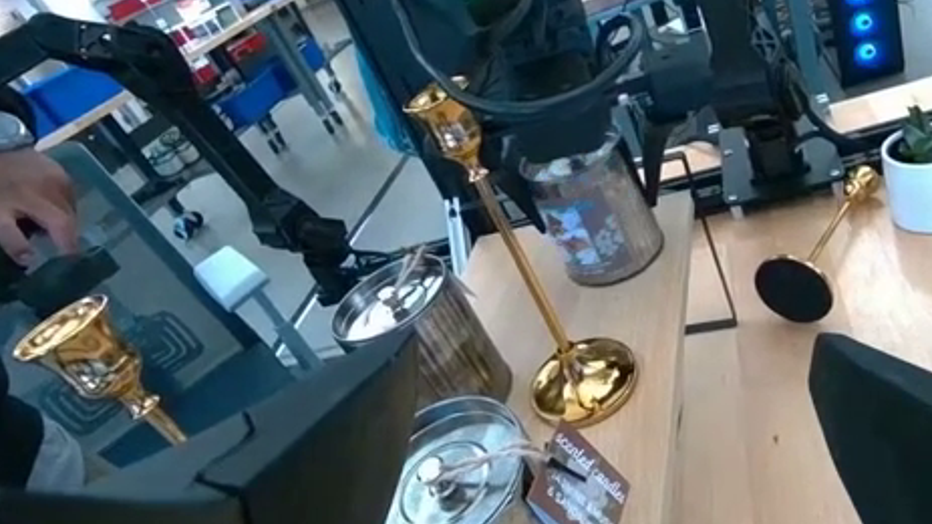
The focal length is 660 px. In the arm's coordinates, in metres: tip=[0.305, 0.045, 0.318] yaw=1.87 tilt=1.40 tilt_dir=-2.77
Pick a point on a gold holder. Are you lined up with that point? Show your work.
Gold holder: at (584, 381)
Spot straight below the gripper: below the picture
Error right in the picture ≈ -0.071 m
Error up in the picture ≈ 0.201 m
Picture right, in the arm's axes = (cos(yaw), sin(yaw)) = (cos(1.87), sin(1.87)) = (-0.295, 0.956)
Picture up, in the arm's axes = (-sin(yaw), cos(yaw)) = (-0.956, -0.295)
Move = error right × picture right + error up × picture up = -0.071 × (-0.295, 0.956) + 0.201 × (-0.956, -0.295) = (-0.171, -0.127) m
Goal = tip + move = (0.305, 0.045) + (-0.171, -0.127) = (0.134, -0.082) m
Distance to move = √((-0.171)² + (-0.127)²) = 0.213 m
Lined up (within 0.02 m)? 0.213 ≥ 0.02, so no
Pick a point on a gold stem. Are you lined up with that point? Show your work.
Gold stem: at (476, 174)
Spot straight below the gripper: below the picture
Error right in the picture ≈ -0.071 m
Error up in the picture ≈ 0.202 m
Picture right, in the arm's axes = (cos(yaw), sin(yaw)) = (cos(1.87), sin(1.87)) = (-0.295, 0.956)
Picture up, in the arm's axes = (-sin(yaw), cos(yaw)) = (-0.956, -0.295)
Move = error right × picture right + error up × picture up = -0.071 × (-0.295, 0.956) + 0.202 × (-0.956, -0.295) = (-0.172, -0.127) m
Goal = tip + move = (0.305, 0.045) + (-0.172, -0.127) = (0.133, -0.082) m
Distance to move = √((-0.172)² + (-0.127)²) = 0.214 m
Lined up (within 0.02 m)? 0.214 ≥ 0.02, so no
